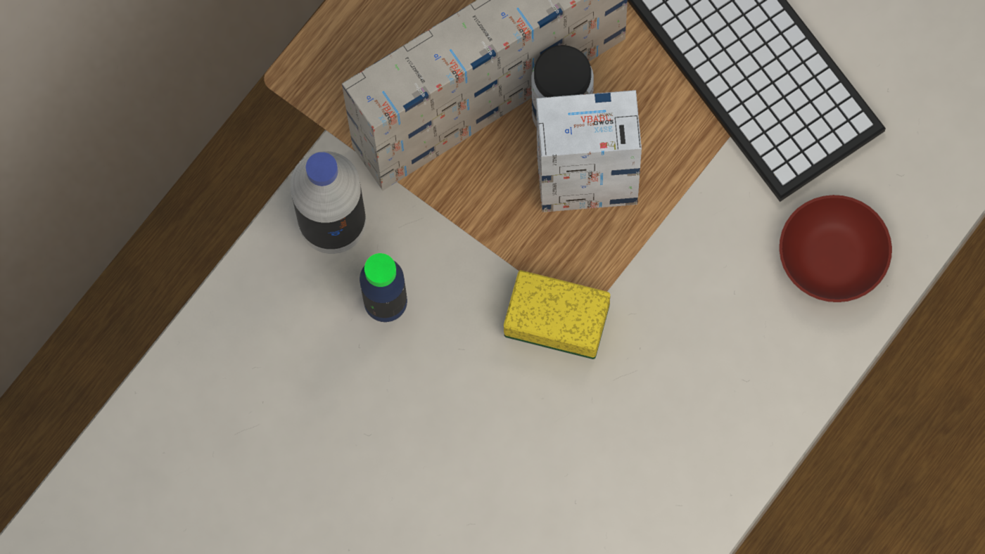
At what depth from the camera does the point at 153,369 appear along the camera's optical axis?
338.0cm

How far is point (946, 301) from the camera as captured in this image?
430.8cm

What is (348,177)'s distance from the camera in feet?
10.81

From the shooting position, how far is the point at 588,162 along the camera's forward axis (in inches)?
129.36

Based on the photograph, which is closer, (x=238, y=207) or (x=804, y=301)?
(x=804, y=301)

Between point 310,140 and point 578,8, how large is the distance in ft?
3.70

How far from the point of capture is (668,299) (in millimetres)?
3392

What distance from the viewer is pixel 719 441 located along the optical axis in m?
3.35

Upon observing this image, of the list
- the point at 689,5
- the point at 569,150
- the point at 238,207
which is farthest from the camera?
the point at 238,207

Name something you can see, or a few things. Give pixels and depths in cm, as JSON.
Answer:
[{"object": "keyboard", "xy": [765, 84], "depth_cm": 343.8}, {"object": "sponge", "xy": [556, 314], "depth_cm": 335.0}]

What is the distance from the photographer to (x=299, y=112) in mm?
4397

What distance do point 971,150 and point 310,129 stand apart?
1196 mm

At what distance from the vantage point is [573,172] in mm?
3310

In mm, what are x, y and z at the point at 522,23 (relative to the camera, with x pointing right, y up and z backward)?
(29, 243, -3282)

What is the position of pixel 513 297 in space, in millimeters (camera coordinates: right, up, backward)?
(20, -20, -3356)

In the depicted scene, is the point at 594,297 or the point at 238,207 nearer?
the point at 594,297

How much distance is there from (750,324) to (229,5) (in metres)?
1.00

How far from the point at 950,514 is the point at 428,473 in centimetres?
108.8
